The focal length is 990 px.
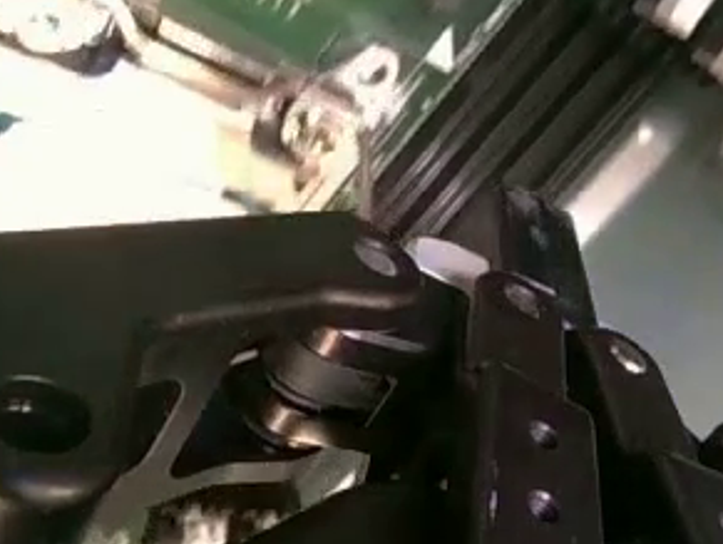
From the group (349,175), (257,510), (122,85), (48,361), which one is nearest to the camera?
(48,361)

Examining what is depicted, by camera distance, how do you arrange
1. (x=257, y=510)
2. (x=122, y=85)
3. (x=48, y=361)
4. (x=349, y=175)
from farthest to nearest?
(x=257, y=510)
(x=349, y=175)
(x=122, y=85)
(x=48, y=361)

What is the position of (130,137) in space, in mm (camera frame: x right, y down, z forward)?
(-34, -20, 150)

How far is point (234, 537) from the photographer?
0.21m

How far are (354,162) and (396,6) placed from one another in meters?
0.03

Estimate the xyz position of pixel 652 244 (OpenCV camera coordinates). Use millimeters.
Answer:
(60, -6, 197)

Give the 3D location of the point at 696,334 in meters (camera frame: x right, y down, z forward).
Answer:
(0.065, 0.012, 0.184)

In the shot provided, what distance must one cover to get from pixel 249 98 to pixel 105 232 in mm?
65

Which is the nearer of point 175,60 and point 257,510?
point 175,60

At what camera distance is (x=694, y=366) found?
0.18 meters

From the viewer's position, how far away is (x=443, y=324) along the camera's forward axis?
4.45 inches

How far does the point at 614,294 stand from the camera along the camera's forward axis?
0.658ft

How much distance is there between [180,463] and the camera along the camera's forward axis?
0.330ft

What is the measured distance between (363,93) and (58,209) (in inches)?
2.04

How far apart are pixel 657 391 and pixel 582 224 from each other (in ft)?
0.32

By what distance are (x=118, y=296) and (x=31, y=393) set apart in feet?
0.05

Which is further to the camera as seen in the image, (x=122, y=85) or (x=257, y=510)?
(x=257, y=510)

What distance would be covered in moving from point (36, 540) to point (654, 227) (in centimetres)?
15.4

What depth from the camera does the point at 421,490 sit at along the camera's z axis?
0.284ft

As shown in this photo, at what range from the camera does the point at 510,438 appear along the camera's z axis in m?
0.09

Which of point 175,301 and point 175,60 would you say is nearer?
point 175,301

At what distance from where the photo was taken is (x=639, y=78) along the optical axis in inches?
7.14

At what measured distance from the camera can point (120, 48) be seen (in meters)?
0.14
